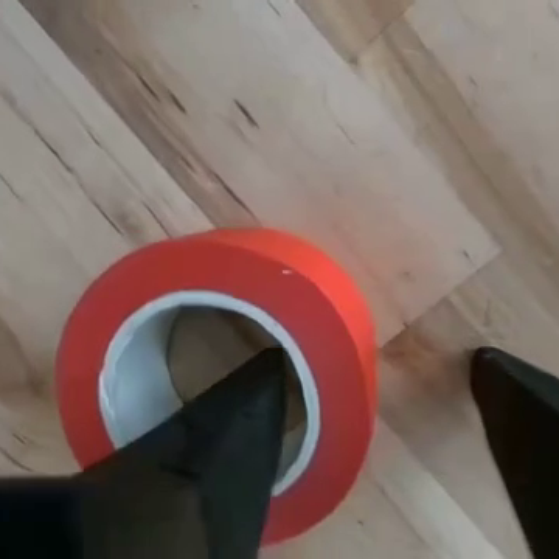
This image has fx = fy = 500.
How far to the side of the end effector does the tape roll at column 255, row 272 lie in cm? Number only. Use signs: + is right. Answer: -2.4
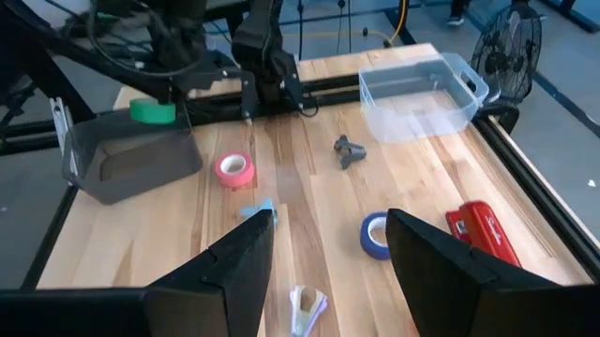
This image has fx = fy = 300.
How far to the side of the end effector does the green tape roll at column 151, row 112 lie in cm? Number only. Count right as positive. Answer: -23.4
